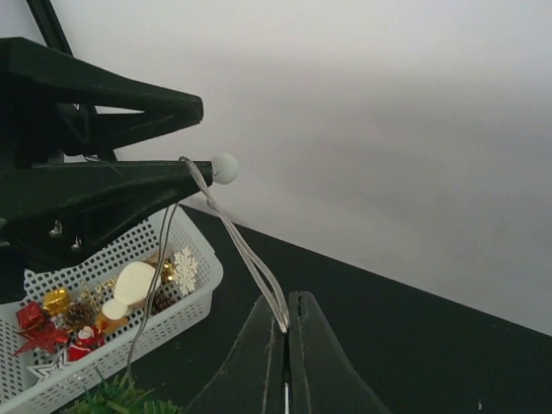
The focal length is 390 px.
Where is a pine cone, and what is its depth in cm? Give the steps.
Pixel: (79, 314)
Edges: (72, 303), (84, 326)
Apparent span = √((84 - 72)² + (326 - 303)²) = 26 px
Physical span ≈ 4.4 cm
Distance = focal length · physical span / apparent span = 390 · 4.4 / 26 = 66.0 cm
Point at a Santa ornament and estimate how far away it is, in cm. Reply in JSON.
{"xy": [91, 337], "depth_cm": 60.0}
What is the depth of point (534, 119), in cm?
39.0
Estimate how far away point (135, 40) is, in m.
0.635
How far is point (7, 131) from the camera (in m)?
0.146
